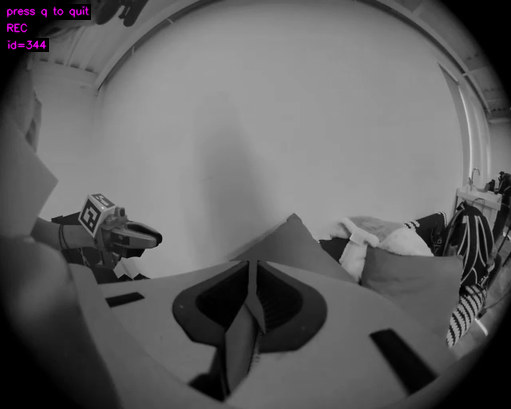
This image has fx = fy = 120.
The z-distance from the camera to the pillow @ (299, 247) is 43 centimetres.
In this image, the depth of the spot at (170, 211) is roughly 66 centimetres.
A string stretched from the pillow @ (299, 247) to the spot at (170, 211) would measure 74 centimetres.
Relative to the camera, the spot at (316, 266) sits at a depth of 37 centimetres.
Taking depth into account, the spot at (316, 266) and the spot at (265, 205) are 34 centimetres apart.
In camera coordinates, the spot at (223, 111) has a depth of 49 centimetres.
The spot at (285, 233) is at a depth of 49 centimetres.
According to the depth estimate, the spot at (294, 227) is 49 centimetres from the camera.
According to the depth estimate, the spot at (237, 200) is 58 centimetres from the camera.
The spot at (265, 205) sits 57 centimetres from the camera.
